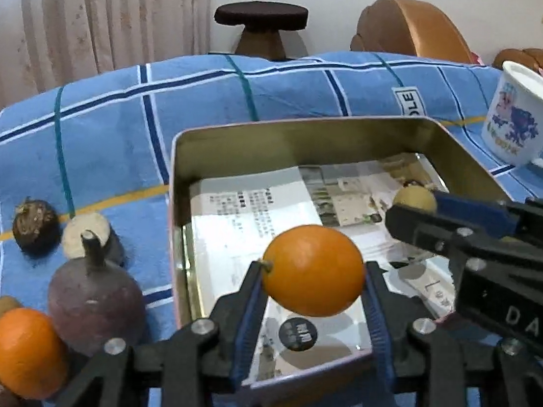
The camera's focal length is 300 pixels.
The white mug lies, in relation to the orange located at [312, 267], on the right side of it in the image.
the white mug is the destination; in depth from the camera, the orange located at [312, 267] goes farther
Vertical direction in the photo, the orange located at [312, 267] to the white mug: up.
